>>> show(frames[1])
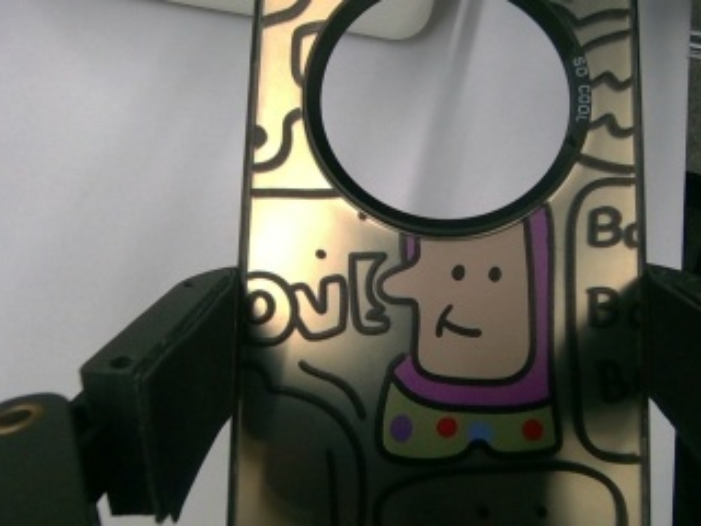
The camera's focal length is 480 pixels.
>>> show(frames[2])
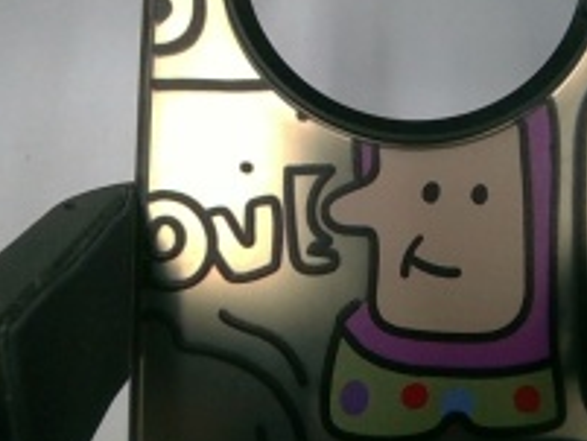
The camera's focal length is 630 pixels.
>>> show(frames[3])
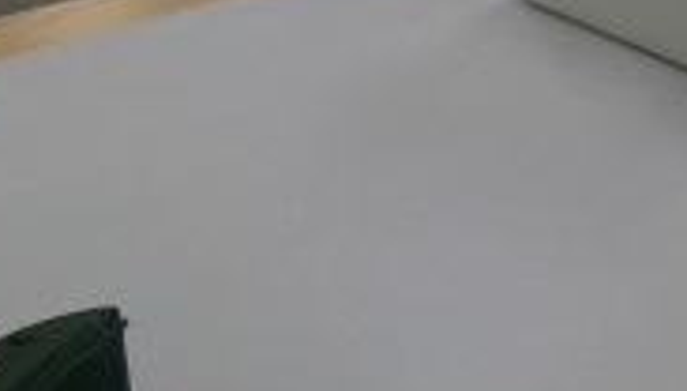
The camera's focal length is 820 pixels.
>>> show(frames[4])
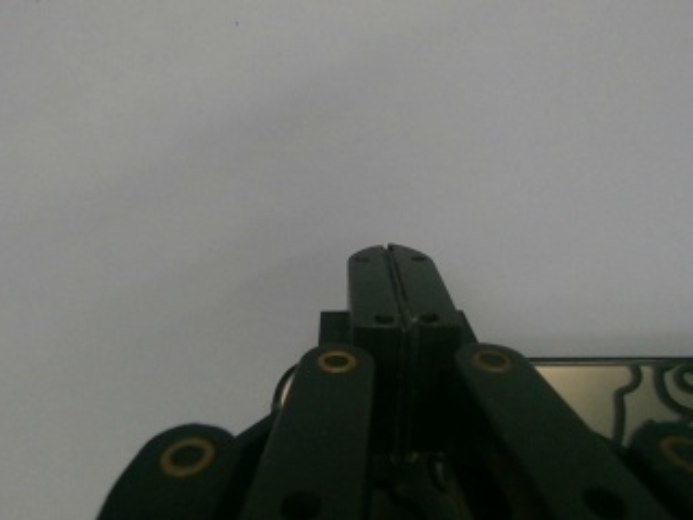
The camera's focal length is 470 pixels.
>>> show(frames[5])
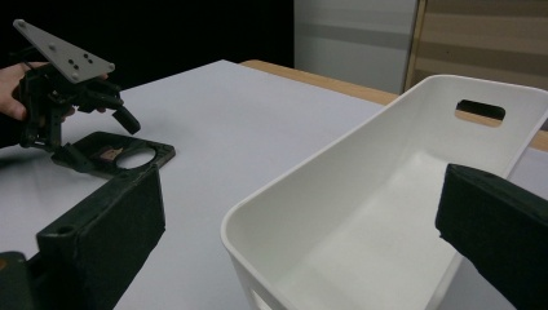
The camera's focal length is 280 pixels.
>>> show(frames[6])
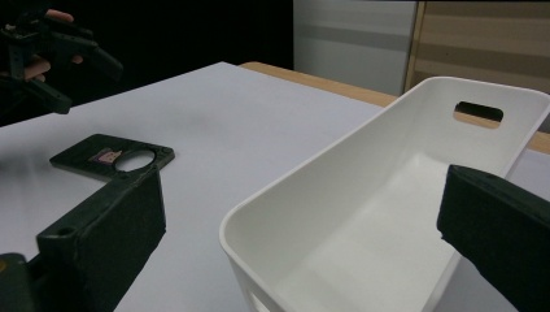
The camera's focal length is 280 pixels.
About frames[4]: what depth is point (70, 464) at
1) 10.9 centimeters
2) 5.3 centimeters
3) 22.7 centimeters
1
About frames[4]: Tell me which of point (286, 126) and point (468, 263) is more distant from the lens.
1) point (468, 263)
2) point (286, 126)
2
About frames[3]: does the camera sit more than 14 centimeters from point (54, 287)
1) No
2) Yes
2
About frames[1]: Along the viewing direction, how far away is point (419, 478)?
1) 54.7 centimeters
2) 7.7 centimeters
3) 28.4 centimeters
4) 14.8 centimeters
2
